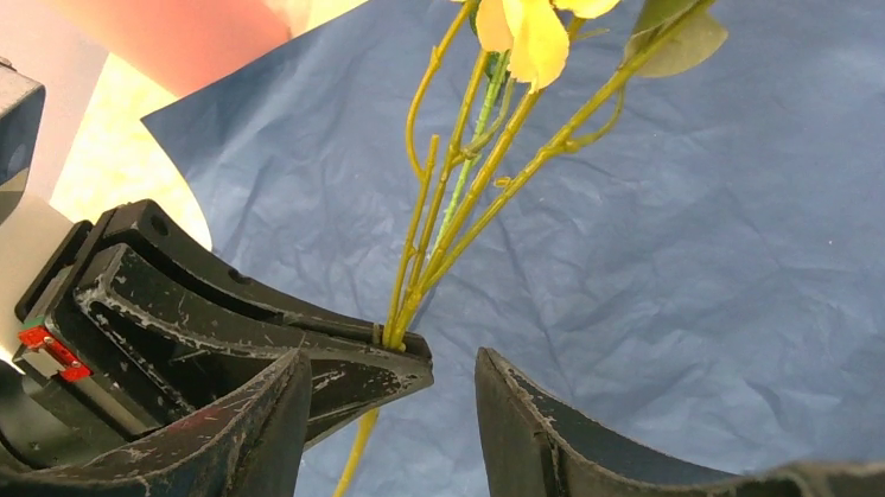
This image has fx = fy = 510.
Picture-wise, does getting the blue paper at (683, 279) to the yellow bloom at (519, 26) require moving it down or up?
up
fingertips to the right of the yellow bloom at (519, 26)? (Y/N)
N
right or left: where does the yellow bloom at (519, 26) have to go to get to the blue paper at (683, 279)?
right
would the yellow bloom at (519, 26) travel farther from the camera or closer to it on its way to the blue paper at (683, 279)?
farther
